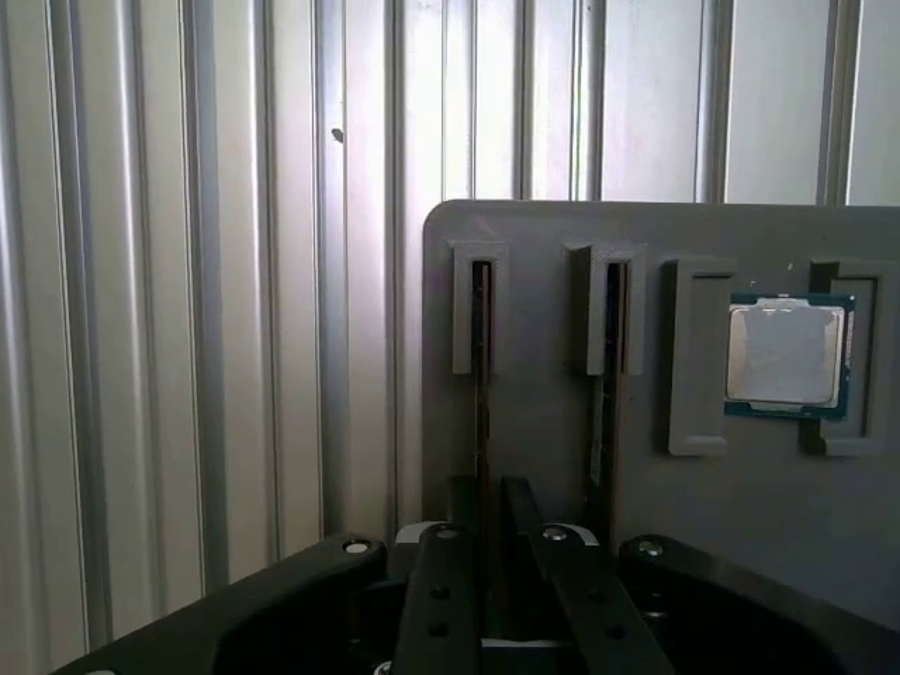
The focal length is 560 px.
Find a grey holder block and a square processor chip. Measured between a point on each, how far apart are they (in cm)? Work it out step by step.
Grey holder block: pixel (701, 280), depth: about 16.2 cm
Square processor chip: pixel (789, 341), depth: about 16.1 cm
Gap in the image plane: about 3.1 cm
Depth gap = 16.2 - 16.1 = 0.1 cm
Straight-line distance = sqrt(gap in the image plane^2 + depth gap^2) = sqrt(3.1^2 + 0.1^2) = 3.1 cm
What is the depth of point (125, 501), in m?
0.181
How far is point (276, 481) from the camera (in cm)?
18.1
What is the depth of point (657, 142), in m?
0.171
